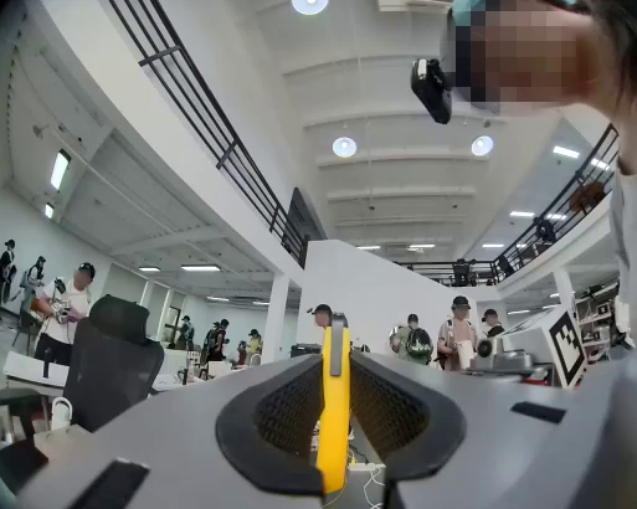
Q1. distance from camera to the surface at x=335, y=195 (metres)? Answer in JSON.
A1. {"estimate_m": 6.018}

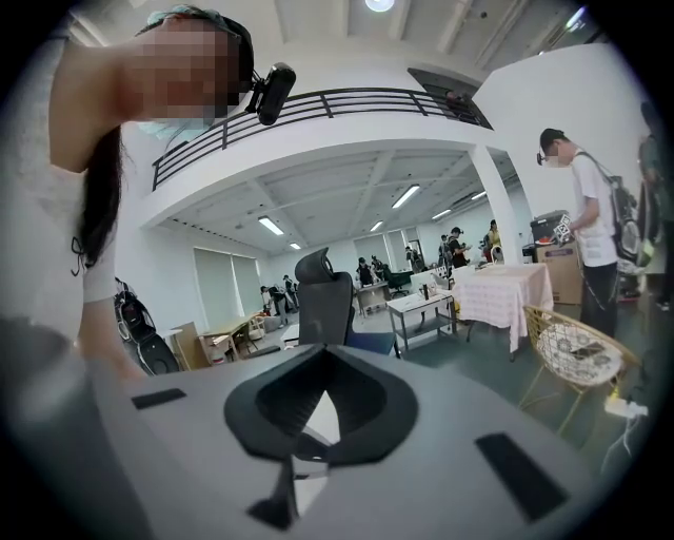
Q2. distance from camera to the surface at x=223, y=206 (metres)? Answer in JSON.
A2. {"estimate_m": 2.325}

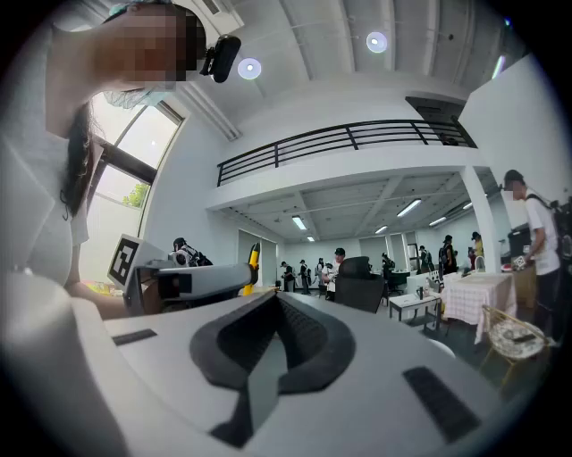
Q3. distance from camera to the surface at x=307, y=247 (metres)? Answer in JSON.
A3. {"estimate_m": 4.852}

